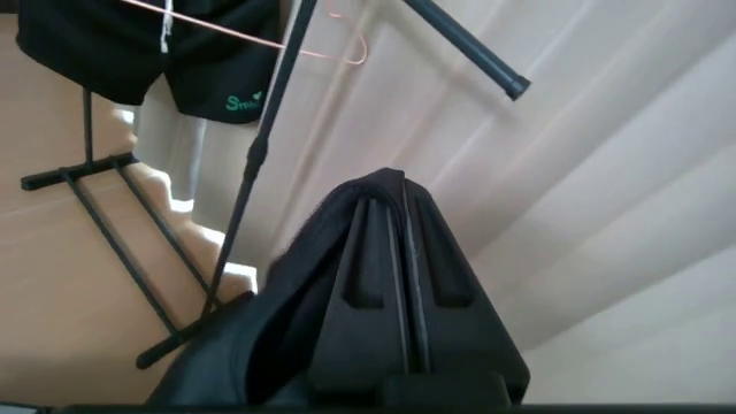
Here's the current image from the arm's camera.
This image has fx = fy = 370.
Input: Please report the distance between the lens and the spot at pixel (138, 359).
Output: around 108.3 centimeters
